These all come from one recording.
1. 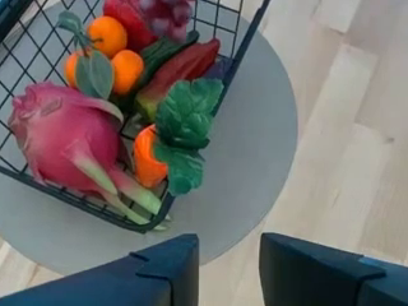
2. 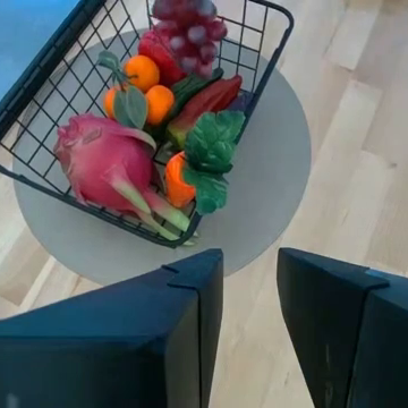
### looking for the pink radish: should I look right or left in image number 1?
left

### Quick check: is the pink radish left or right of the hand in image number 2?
left

